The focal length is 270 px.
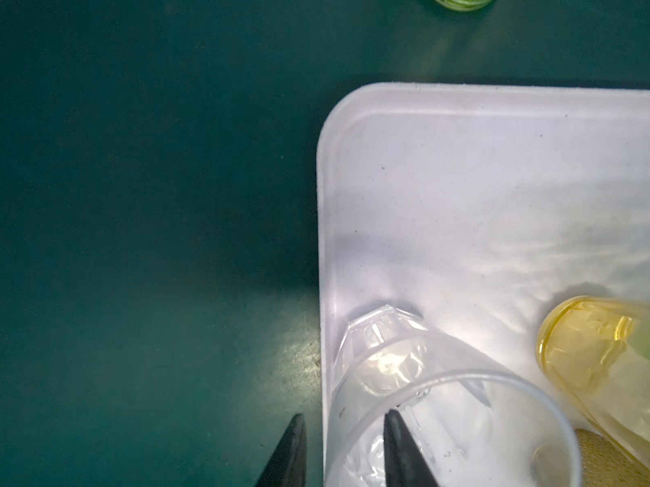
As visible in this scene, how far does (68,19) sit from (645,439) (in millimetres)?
311

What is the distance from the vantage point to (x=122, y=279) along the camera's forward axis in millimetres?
158

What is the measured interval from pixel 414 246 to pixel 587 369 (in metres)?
0.107

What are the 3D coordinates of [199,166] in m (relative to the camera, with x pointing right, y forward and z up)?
(-0.066, 0.154, 0.037)

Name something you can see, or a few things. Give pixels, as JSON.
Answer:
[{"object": "clear glass", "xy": [402, 362]}]

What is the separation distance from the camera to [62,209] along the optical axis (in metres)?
0.155

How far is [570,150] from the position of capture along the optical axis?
0.501 feet

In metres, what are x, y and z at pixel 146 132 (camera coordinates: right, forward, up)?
(-0.091, 0.152, 0.052)

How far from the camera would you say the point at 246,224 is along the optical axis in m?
0.157

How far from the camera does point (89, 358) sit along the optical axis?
162 millimetres

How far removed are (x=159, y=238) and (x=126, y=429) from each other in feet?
0.369

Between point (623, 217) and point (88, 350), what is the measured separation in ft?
1.071

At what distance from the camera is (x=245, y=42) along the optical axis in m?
0.149

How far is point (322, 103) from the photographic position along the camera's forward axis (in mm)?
152

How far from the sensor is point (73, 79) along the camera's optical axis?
15.0 cm
